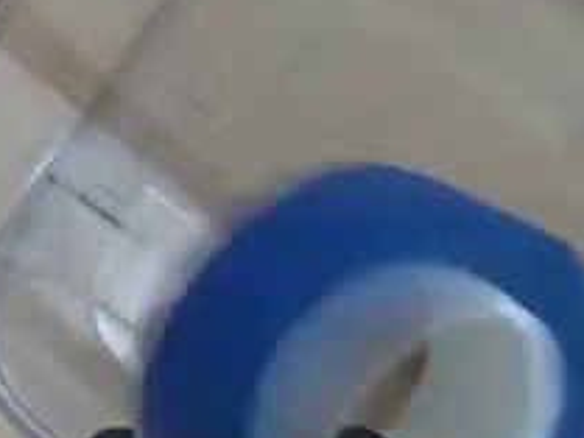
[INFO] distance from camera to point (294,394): 15.4cm
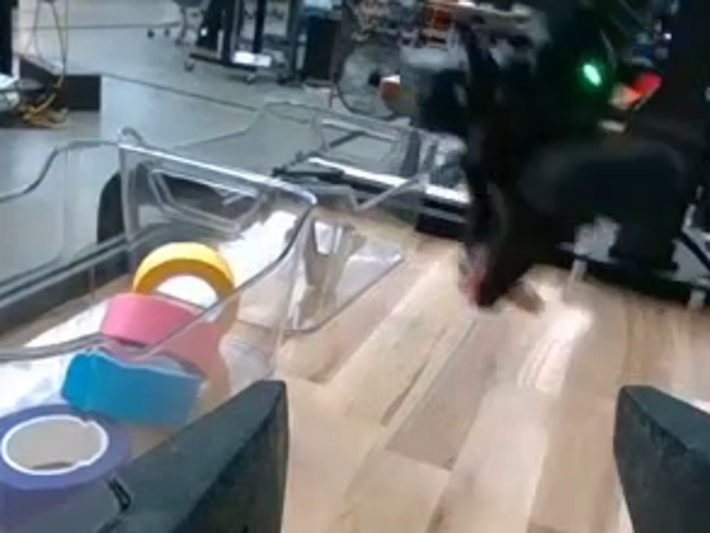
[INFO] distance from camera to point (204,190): 60.1cm
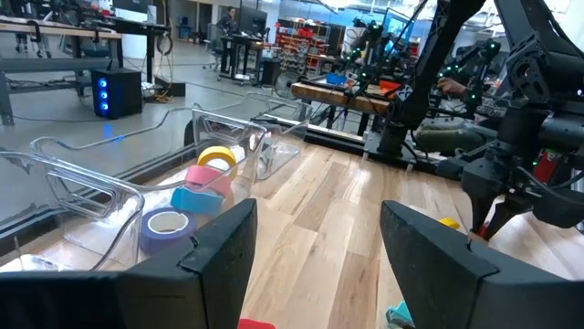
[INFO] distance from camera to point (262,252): 35.8cm
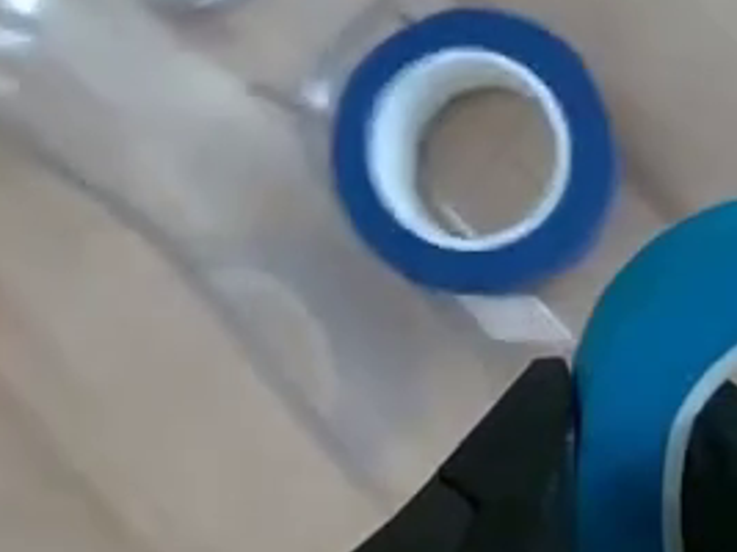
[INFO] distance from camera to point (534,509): 6.9cm
